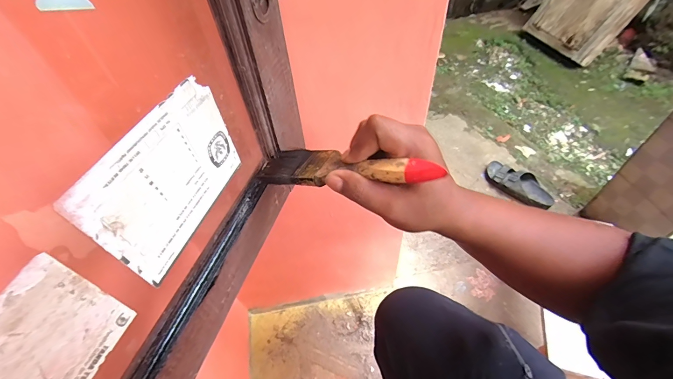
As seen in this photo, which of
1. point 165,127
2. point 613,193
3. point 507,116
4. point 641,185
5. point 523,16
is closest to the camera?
point 165,127

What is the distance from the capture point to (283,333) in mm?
845

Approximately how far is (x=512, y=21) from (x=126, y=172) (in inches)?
101.10

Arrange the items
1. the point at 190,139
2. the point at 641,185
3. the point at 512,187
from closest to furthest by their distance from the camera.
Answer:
the point at 190,139, the point at 641,185, the point at 512,187

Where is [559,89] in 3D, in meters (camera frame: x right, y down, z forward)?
(1.141, -0.512, 1.615)

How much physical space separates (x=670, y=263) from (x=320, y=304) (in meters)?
0.747

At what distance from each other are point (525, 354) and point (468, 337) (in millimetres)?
80

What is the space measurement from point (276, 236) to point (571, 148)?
1371 mm

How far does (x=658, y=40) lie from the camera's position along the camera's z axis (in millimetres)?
1534

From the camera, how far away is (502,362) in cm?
40.8

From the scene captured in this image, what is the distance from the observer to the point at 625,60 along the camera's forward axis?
160.1 centimetres

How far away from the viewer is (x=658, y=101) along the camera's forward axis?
1.398 meters

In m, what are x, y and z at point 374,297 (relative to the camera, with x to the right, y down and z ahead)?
(0.107, 0.303, 0.890)

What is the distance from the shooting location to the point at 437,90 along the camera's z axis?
1.670 metres

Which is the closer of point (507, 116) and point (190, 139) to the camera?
point (190, 139)

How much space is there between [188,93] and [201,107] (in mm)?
16

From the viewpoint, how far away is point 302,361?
0.800 meters

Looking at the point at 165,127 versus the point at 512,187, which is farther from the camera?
the point at 512,187

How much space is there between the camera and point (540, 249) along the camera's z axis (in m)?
0.289

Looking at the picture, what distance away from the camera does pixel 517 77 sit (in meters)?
1.767

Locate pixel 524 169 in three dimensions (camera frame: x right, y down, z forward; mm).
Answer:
(716, -77, 1203)

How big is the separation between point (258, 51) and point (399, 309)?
0.427 metres
